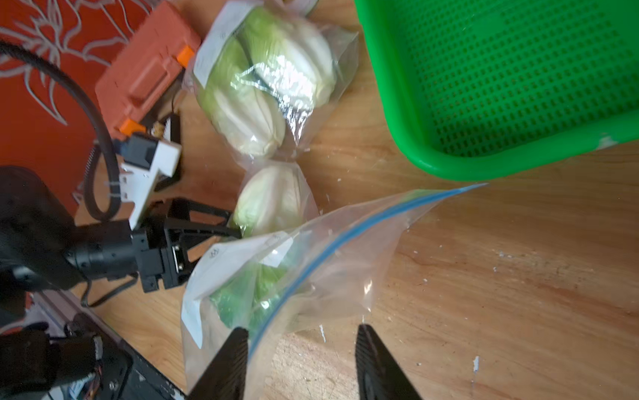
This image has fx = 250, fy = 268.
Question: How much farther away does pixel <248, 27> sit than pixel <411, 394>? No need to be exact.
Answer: Approx. 256 millimeters.

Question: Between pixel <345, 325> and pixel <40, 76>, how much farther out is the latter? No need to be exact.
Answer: Approx. 224 millimeters.

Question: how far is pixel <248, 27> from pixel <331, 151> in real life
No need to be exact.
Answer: Approx. 186 millimeters.

